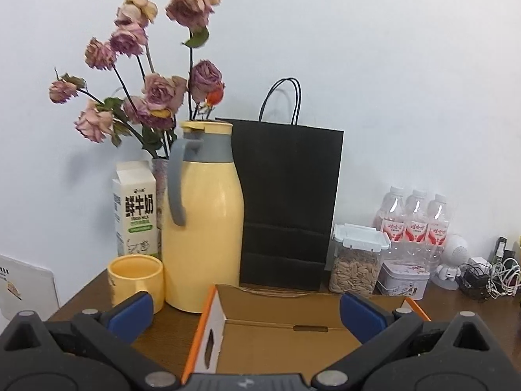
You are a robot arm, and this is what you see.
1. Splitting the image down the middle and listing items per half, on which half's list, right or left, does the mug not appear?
right
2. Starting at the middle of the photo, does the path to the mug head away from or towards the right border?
away from
